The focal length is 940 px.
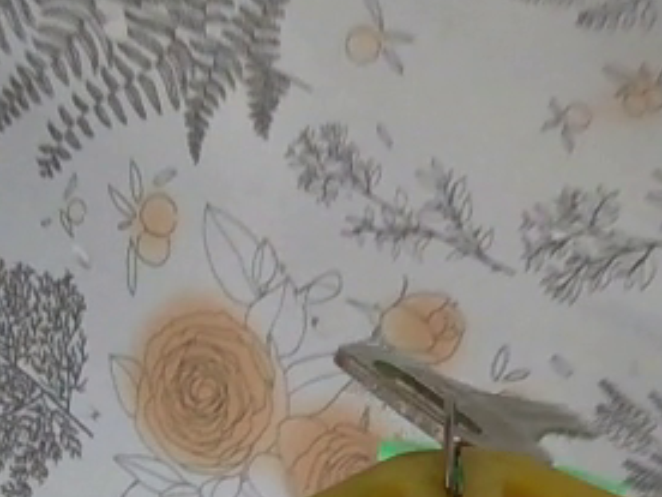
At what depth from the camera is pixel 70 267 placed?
0.814 ft

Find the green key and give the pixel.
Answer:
(447, 404)

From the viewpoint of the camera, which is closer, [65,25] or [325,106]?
[325,106]

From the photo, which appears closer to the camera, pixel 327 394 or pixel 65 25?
pixel 327 394

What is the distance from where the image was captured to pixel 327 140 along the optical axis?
0.712 ft

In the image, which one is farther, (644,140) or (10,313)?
(10,313)

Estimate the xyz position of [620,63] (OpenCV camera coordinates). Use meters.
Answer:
(0.060, -0.038, 0.188)

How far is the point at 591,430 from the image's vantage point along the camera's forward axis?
19.5 centimetres

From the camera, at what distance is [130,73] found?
0.24m

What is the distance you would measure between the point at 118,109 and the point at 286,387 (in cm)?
8.1

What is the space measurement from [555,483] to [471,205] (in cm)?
12.5

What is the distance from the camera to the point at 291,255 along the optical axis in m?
0.22

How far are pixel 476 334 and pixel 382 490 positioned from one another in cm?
12.3

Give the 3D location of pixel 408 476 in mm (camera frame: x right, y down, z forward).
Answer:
(7, 20, 85)

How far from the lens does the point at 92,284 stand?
24.6 centimetres

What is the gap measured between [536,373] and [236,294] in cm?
7.4

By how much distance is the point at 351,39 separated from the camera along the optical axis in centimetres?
21.3

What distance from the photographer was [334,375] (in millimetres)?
219
